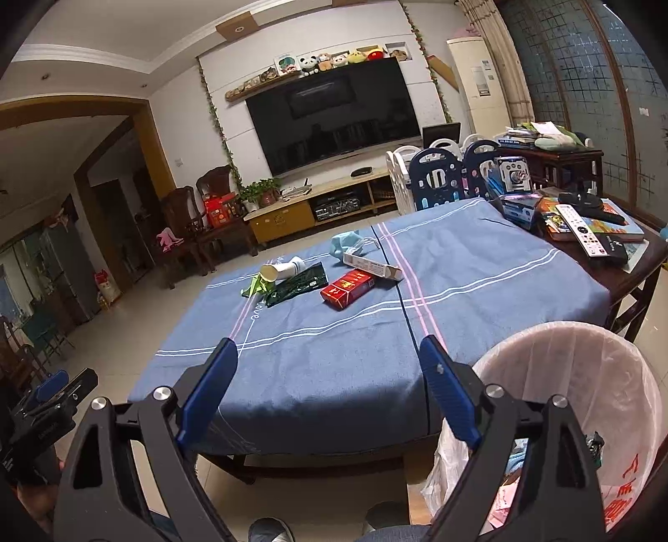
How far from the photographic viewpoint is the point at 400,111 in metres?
2.275

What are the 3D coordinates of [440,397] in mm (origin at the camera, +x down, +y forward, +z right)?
(51, 87, 44)

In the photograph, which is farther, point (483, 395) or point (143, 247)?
point (143, 247)

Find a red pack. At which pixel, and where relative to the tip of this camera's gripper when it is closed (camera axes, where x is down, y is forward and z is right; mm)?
(347, 289), offset (-4, 325, 27)

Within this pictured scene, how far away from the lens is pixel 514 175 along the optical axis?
49.1cm

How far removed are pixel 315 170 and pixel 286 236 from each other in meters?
0.780

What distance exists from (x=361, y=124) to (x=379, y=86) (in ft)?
1.614

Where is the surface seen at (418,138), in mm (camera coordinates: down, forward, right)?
(-1437, 2402, 941)

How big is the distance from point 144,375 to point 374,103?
9.296 ft

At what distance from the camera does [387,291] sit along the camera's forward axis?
43.6 cm

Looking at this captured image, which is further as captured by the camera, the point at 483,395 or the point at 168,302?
the point at 168,302

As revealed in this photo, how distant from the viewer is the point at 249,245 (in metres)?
2.542

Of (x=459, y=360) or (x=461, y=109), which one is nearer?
(x=459, y=360)

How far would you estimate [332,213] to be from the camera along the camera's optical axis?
2424mm

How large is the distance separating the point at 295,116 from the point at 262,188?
85.5cm

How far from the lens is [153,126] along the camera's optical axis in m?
2.299

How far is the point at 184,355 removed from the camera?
45.3cm

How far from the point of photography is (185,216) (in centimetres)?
277.4
